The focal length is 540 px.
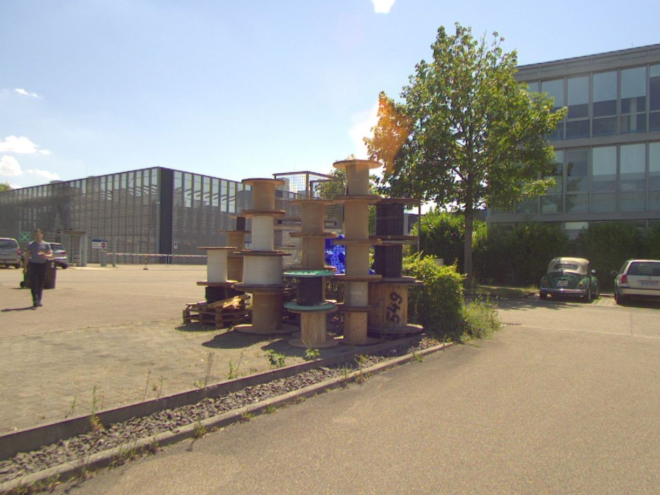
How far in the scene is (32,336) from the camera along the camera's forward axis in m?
8.16

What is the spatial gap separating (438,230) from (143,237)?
34.3 m

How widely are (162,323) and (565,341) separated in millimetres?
7315

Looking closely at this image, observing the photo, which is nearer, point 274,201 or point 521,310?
point 274,201

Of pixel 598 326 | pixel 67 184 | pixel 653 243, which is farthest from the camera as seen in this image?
pixel 67 184

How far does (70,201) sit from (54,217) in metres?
3.76

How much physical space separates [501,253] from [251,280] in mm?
18727

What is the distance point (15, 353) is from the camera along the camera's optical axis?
22.4ft

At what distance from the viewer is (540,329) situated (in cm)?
1084

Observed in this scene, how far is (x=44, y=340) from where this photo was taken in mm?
7862

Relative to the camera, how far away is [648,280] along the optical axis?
17.2 meters

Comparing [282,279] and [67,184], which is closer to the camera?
[282,279]

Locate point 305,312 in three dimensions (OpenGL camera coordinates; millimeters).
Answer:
(-380, -961, -8195)

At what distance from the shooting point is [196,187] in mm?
53946

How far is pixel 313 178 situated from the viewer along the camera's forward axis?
9957 mm

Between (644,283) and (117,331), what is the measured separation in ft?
51.7

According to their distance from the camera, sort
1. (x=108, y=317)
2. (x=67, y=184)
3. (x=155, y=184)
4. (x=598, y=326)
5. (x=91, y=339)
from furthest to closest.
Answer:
(x=67, y=184) → (x=155, y=184) → (x=598, y=326) → (x=108, y=317) → (x=91, y=339)

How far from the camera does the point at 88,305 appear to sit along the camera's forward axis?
12.3 m

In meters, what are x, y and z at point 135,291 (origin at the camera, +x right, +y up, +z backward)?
(-6.10, -1.32, -16.49)

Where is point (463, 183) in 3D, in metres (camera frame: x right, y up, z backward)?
(5.18, 2.40, -21.19)

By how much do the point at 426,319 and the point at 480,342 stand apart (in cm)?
161

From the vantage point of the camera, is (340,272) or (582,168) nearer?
(340,272)

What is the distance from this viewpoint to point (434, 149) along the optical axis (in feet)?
63.9
